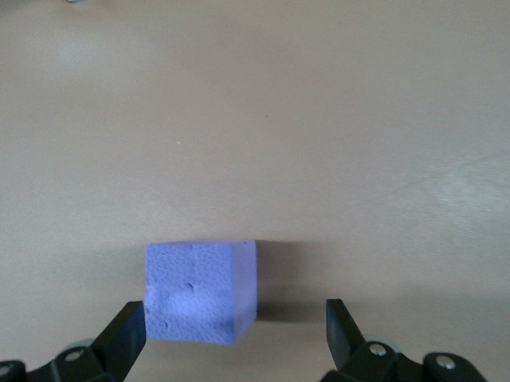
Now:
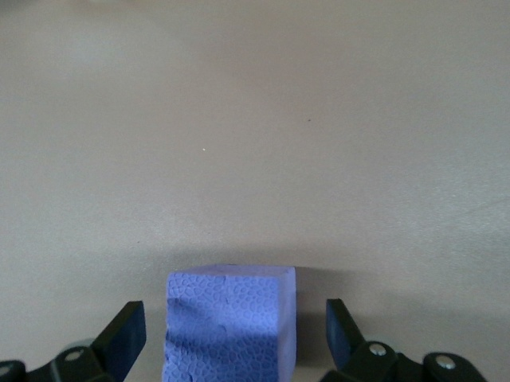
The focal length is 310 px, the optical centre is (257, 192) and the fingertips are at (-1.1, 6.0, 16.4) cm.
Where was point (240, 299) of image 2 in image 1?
[203, 262]
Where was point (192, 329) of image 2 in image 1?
[166, 287]
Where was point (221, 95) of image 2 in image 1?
[192, 94]
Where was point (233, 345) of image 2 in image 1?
[198, 298]
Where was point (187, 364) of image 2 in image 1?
[163, 315]
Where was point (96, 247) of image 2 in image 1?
[87, 229]
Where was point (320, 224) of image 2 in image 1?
[276, 205]
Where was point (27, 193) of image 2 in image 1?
[23, 184]
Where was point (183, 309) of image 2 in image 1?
[159, 272]
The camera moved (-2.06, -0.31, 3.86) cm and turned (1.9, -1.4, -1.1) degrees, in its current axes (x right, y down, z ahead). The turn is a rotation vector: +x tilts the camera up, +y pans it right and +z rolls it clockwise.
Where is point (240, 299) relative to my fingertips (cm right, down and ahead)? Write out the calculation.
In image 1: (203, 262)
Lens distortion: small
With the camera's turn undone = (203, 262) rotated by (-1.9, 1.4, 1.1) degrees = (209, 272)
Shift in x = 209 - 240 = -31 px
Pixels from centre = 209 - 257 = -48 px
Depth = (focal length × move right - pixels from centre × move ahead) / shift = (310 × (-2.06) - (-48) × 3.86) / (-31) = (-638.6 - (-185.28)) / (-31) = -453.32 / (-31) = 14.6 cm
Right of the camera = (x - centre x) × depth / focal length = (240 - 257) × 14.6 / 310 = -0.8 cm
Down from the camera = (y - centre y) × depth / focal length = (299 - 192) × 14.6 / 310 = 5.0 cm
From the fingertips = (right, down, depth) - fingertips = (-0.8, 5.0, 14.6) - (-1.1, 6.0, 16.4) = (0.3, -1.0, -1.8) cm
Between the fingers? maybe
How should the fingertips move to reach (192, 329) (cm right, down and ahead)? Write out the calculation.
In image 1: (166, 287)
Lens distortion: small
With the camera's turn undone = (166, 287) rotated by (-1.9, 1.4, 1.1) degrees = (171, 296)
Shift in y = 296 - 329 = -33 px
Pixels from centre = 296 - 192 = 104 px
Depth = (focal length × move down - pixels from centre × move ahead) / shift = (310 × (-0.31) - 104 × 3.86) / (-33) = (-96.1 - 401.44) / (-33) = -497.54 / (-33) = 15.1 cm
Right of the camera = (x - centre x) × depth / focal length = (192 - 257) × 15.1 / 310 = -3.2 cm
Down from the camera = (y - centre y) × depth / focal length = (329 - 192) × 15.1 / 310 = 6.7 cm
From the fingertips = (right, down, depth) - fingertips = (-3.2, 6.7, 15.1) - (-1.1, 6.0, 16.4) = (-2.1, 0.7, -1.3) cm
Between the fingers? maybe
